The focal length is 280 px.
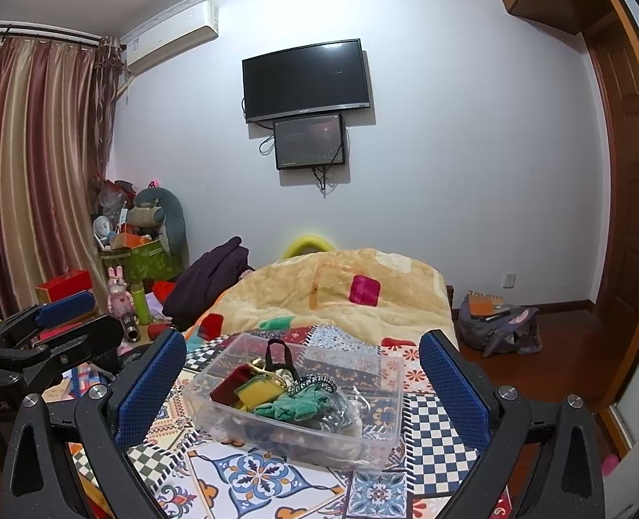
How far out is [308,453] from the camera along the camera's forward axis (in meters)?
0.264

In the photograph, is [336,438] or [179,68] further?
[179,68]

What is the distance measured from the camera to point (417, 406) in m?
0.363

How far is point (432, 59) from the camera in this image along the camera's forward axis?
47.87 inches

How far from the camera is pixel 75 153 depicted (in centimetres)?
132.3

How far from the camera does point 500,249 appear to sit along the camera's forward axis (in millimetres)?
1453

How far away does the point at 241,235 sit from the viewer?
1.785 metres

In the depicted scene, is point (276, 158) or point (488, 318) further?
point (276, 158)

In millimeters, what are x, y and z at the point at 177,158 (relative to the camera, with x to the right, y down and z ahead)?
(-1004, -727, 1717)

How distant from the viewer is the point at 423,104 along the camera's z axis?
1.320 metres

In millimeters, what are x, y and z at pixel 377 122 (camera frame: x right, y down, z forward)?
(336, -763, 1409)

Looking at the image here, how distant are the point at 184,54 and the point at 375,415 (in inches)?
91.53

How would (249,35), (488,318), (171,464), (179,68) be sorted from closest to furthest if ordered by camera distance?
(171,464)
(488,318)
(249,35)
(179,68)

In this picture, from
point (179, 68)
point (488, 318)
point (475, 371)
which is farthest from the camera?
point (179, 68)

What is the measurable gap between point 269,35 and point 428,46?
997mm

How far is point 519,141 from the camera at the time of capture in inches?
48.60

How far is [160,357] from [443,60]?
1811 millimetres

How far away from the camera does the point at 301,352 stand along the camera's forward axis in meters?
0.411

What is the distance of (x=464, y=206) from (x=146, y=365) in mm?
1666

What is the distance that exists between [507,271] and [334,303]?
1340mm

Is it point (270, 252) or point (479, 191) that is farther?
point (270, 252)

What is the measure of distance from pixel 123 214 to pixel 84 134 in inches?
29.75

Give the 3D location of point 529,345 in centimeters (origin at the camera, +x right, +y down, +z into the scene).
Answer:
(114.6, 46.4, 114.3)
